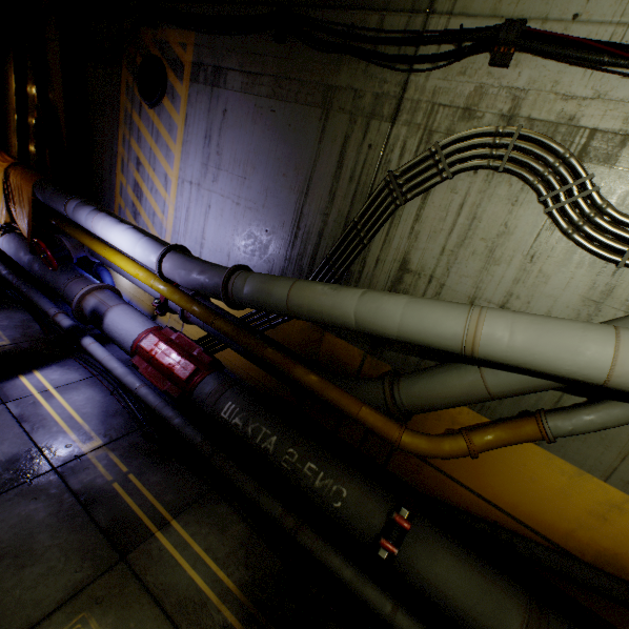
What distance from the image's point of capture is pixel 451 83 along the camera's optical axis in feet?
12.3

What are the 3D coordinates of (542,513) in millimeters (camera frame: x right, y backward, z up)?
(2749, -4007, -2404)

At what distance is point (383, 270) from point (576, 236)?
2094 millimetres

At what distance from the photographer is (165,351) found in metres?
5.63

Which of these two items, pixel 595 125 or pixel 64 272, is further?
pixel 64 272

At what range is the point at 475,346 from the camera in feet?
9.70

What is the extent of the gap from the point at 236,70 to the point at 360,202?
302 cm

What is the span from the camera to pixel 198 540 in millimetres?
3834

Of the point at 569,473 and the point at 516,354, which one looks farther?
the point at 569,473

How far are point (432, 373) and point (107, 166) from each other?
8132mm

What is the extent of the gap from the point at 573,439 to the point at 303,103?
214 inches

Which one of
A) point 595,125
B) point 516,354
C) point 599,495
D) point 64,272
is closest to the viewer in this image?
point 516,354

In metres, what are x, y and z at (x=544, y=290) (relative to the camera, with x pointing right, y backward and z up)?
(2.49, -3.62, 0.26)

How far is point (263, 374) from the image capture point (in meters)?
6.13

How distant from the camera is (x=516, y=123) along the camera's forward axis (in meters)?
3.50

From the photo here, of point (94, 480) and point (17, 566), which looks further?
point (94, 480)

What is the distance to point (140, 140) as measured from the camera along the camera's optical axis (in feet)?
22.5

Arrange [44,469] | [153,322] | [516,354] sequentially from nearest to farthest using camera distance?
[516,354] < [44,469] < [153,322]

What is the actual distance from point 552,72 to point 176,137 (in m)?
5.80

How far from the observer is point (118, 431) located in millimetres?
4867

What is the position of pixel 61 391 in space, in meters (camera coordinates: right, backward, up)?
(-3.91, -5.25, -1.20)

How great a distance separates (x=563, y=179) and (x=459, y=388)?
234 cm

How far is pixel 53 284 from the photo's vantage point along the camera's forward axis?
23.7ft
